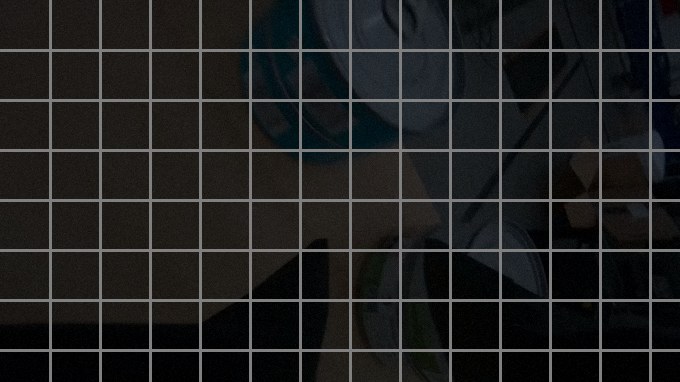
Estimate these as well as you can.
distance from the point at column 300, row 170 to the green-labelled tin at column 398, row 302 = 79 mm
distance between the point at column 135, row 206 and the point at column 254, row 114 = 62 mm
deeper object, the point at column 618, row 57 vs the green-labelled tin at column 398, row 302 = the point at column 618, row 57
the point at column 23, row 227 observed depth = 106 mm
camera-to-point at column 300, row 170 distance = 172 mm
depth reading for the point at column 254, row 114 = 156 mm
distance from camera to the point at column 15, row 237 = 105 mm
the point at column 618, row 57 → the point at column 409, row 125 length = 5962 mm
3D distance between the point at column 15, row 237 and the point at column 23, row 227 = 3 mm
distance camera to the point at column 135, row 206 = 125 mm
